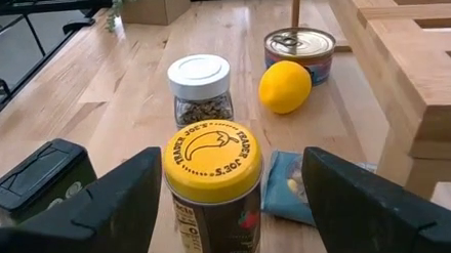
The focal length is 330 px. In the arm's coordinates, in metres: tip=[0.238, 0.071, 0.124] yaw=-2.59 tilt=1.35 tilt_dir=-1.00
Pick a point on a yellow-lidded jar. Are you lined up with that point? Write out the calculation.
Yellow-lidded jar: at (210, 201)
Going straight down, the gripper lands: below the picture
Gap right in the picture ≈ -0.012 m
Gap up in the picture ≈ 0.024 m
Picture right, in the arm's axes = (cos(yaw), sin(yaw)) = (cos(-2.59), sin(-2.59)) = (-0.852, -0.524)
Picture up, in the arm's axes = (-sin(yaw), cos(yaw)) = (0.524, -0.852)
Move = gap right * picture right + gap up * picture up = -0.012 * (-0.852, -0.524) + 0.024 * (0.524, -0.852) = (0.023, -0.014) m
Goal = tip + move = (0.238, 0.071) + (0.023, -0.014) = (0.261, 0.057) m
Length of the move = sqrt(0.023^2 + (-0.014)^2) = 0.027 m
Lined up (within 0.02 m)? 0.027 >= 0.02, so no
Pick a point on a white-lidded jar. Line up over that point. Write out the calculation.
White-lidded jar: at (199, 87)
Going straight down, the gripper lands: below the picture
Gap right in the picture ≈ -0.017 m
Gap up in the picture ≈ 0.113 m
Picture right, in the arm's axes = (cos(yaw), sin(yaw)) = (cos(-2.59), sin(-2.59)) = (-0.852, -0.524)
Picture up, in the arm's axes = (-sin(yaw), cos(yaw)) = (0.524, -0.852)
Move = gap right * picture right + gap up * picture up = -0.017 * (-0.852, -0.524) + 0.113 * (0.524, -0.852) = (0.074, -0.087) m
Goal = tip + move = (0.238, 0.071) + (0.074, -0.087) = (0.312, -0.016) m
Length of the move = sqrt(0.074^2 + (-0.087)^2) = 0.114 m
Lined up to begin with (within 0.02 m)? 0.114 >= 0.02, so no
